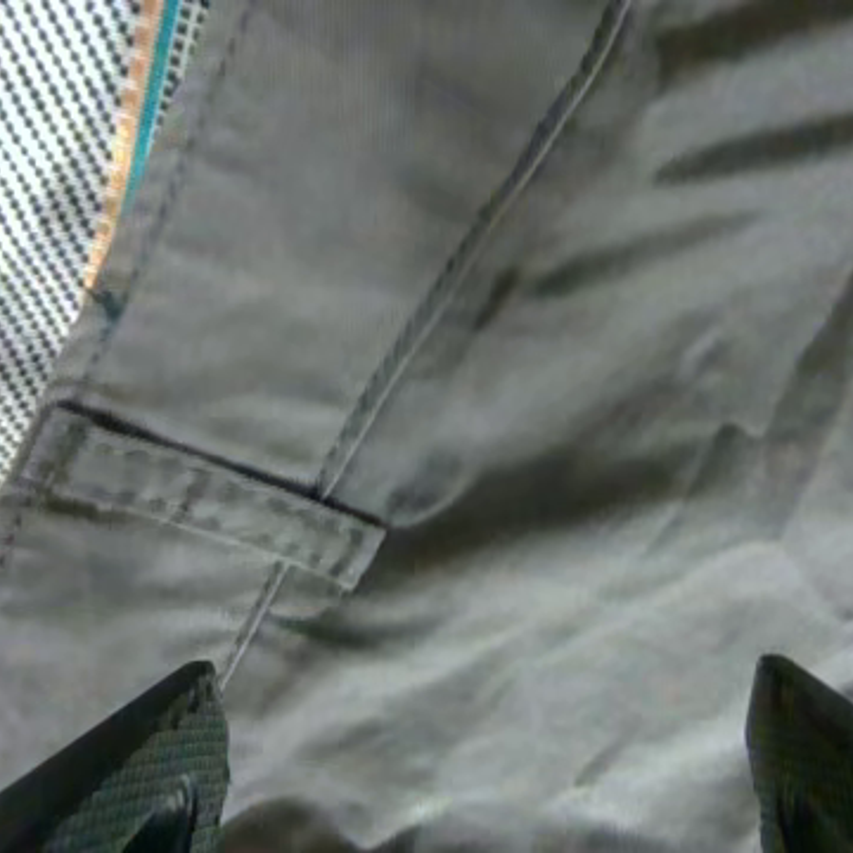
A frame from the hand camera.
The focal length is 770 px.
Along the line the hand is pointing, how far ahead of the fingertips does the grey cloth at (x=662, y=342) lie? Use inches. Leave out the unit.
2.0

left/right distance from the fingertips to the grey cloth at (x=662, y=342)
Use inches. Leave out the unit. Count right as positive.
1.1

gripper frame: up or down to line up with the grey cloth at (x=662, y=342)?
up

